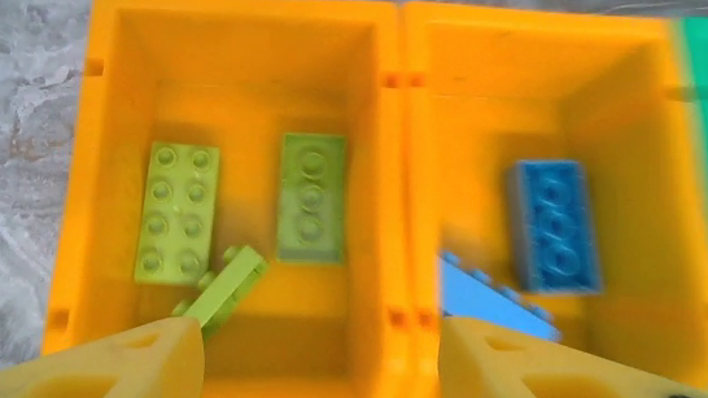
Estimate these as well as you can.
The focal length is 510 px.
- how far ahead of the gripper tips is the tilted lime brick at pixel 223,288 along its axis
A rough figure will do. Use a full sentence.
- The approach depth from the fingertips to the tilted lime brick at pixel 223,288 is about 10 cm.
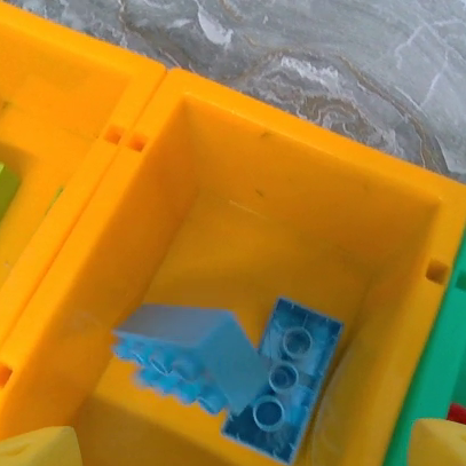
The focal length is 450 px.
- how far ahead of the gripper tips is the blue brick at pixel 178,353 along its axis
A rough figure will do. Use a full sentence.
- The approach depth from the fingertips to the blue brick at pixel 178,353 is about 6 cm.
